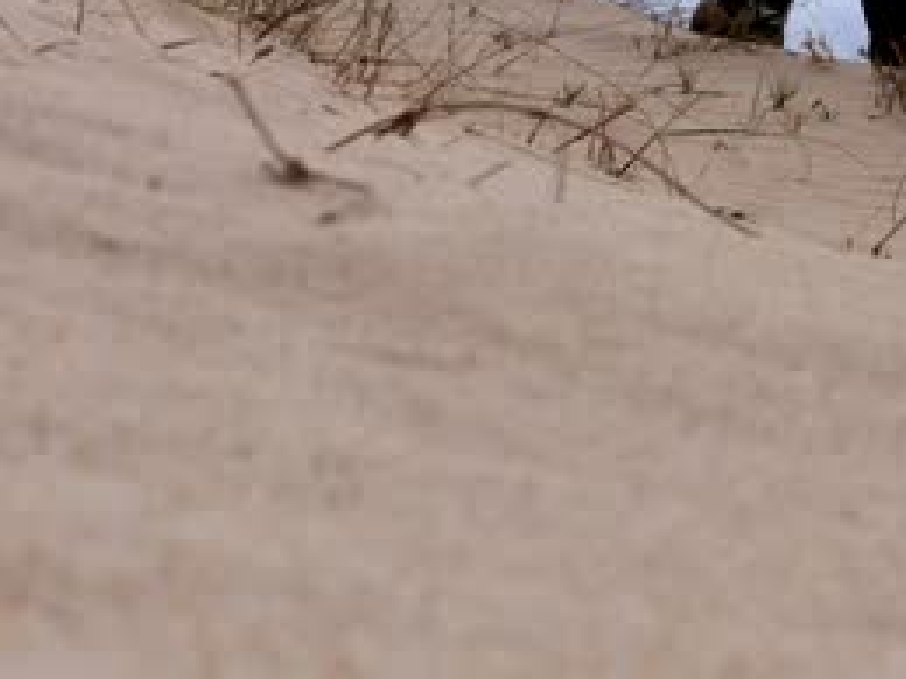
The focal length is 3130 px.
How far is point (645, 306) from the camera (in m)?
3.855
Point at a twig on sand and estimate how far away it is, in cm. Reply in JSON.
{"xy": [547, 117], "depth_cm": 437.7}
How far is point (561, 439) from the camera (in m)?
3.591
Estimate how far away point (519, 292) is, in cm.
382.2
